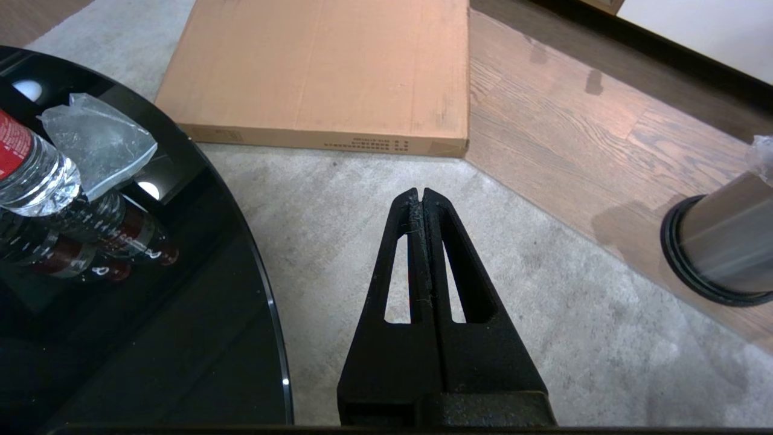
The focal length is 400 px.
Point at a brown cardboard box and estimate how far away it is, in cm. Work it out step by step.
Position in the image: (331, 74)
Endpoints: (163, 78), (468, 78)
Span in the image = 468 - 163 = 305 px
True span ≈ 69.8 cm
Depth = focal length · true span / span in the image = 400 · 69.8 / 305 = 91.5 cm
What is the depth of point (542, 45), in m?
1.036
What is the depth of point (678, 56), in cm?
100.2
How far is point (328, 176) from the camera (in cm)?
87.9
